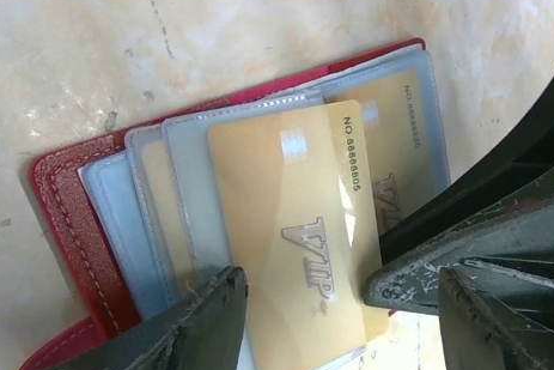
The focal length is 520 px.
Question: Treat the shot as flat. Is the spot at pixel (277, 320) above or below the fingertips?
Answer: below

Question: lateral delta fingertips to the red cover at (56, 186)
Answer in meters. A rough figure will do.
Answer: 0.07 m to the left

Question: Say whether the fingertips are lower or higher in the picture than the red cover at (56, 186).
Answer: lower

